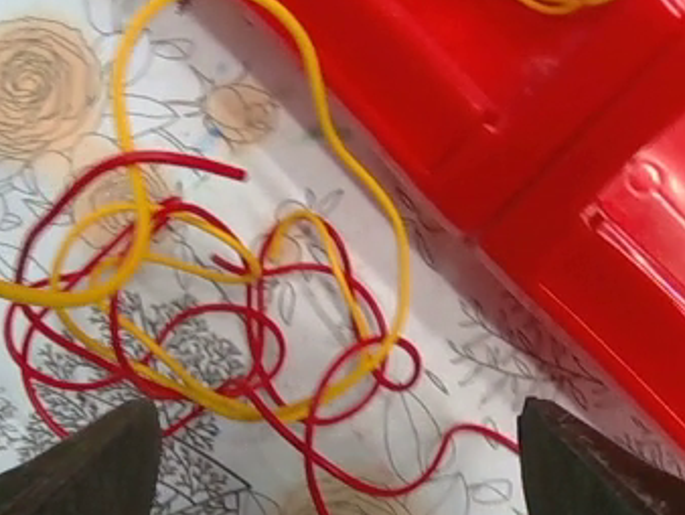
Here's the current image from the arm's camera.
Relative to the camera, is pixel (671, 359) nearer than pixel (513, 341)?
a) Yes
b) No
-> a)
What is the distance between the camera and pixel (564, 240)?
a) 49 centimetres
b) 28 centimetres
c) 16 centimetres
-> c)
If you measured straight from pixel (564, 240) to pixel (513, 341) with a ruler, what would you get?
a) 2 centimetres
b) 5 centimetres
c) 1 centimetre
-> b)
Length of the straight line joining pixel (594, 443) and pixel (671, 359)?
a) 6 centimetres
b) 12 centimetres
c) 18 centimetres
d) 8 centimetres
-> a)
